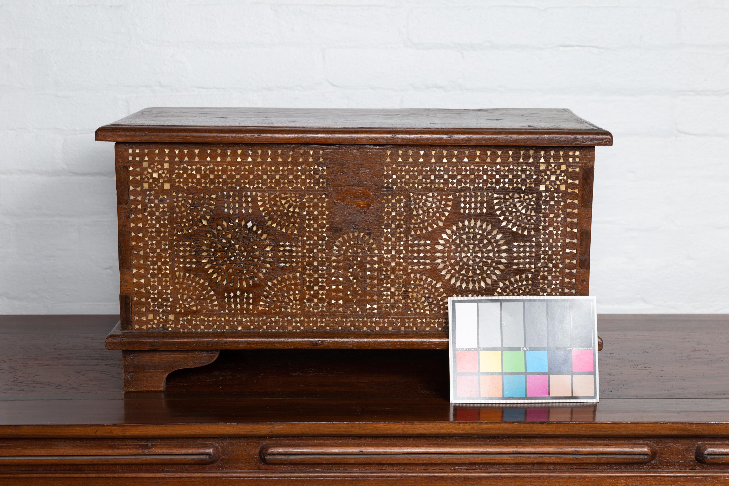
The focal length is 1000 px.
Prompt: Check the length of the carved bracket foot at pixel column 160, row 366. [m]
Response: 0.12 m

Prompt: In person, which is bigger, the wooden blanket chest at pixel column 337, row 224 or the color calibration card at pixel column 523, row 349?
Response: The wooden blanket chest

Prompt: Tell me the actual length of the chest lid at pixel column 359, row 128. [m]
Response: 0.62 m

